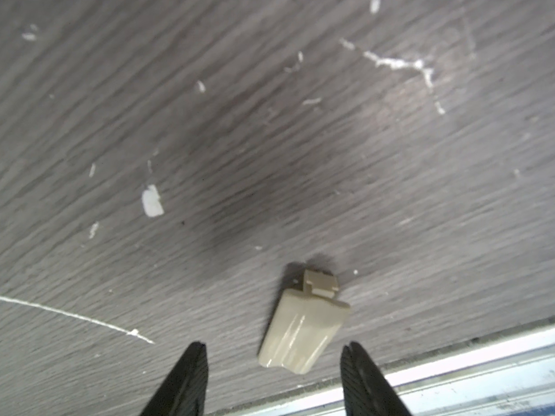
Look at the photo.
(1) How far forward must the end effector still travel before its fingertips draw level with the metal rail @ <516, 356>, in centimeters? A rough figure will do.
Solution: 2cm
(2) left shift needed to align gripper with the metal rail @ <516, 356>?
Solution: nope
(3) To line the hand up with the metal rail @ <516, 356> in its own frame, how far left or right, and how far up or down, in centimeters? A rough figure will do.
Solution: 11cm to the right and 3cm down
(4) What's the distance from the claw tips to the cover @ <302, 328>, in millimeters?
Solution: 19mm
